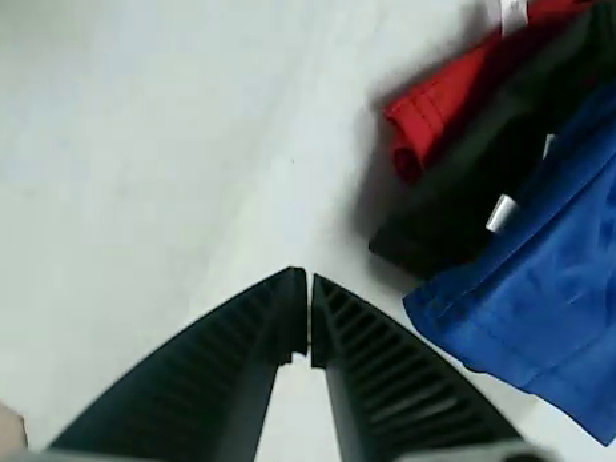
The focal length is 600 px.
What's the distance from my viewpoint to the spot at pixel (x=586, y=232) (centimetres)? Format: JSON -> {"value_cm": 20.8}
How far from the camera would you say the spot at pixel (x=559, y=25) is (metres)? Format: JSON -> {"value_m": 0.236}
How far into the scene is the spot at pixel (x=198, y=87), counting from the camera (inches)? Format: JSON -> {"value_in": 8.5}
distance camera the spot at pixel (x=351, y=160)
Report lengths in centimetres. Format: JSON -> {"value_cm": 24.6}
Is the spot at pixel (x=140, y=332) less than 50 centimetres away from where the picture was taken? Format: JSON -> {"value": true}
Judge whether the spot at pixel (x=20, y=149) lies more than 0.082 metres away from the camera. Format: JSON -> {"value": true}
